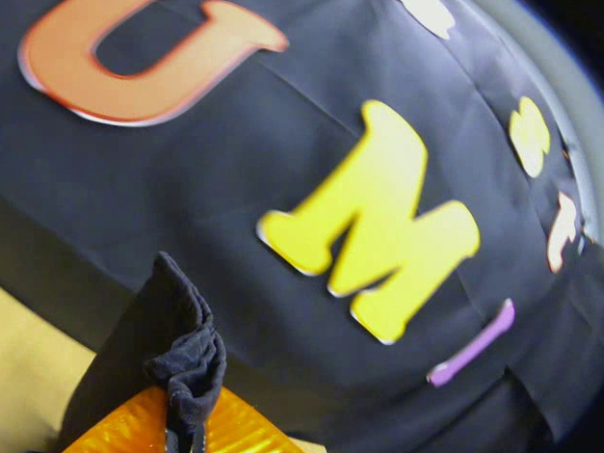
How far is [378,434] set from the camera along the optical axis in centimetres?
71.4

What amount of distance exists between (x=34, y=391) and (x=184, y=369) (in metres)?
0.44

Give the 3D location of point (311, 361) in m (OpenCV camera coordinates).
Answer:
(0.034, 0.281, 0.530)

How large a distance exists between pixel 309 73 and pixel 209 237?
0.35m

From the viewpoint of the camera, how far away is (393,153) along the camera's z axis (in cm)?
51.4

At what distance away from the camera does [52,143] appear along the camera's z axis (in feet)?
1.06

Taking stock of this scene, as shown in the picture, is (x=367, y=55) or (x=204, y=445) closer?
(x=204, y=445)

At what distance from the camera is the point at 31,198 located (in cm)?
32.0

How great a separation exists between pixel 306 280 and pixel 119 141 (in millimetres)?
376

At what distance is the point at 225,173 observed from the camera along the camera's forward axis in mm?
429

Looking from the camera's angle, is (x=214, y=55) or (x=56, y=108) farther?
(x=214, y=55)

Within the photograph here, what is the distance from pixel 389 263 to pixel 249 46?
18.46 inches

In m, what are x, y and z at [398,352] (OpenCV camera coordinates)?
(0.229, 0.289, 0.601)

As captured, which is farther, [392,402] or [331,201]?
[392,402]

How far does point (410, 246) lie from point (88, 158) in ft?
1.83

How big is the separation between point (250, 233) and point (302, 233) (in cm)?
8.2

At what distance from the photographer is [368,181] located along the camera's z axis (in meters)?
0.50

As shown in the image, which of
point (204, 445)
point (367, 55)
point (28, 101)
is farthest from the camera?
point (367, 55)

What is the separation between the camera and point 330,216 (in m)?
0.49

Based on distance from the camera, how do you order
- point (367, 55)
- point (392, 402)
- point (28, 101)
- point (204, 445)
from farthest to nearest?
1. point (392, 402)
2. point (367, 55)
3. point (28, 101)
4. point (204, 445)

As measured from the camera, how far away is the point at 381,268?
539 mm

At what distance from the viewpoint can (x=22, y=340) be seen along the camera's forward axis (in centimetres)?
32.3

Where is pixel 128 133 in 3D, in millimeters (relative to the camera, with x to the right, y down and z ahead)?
(-231, -158, 369)
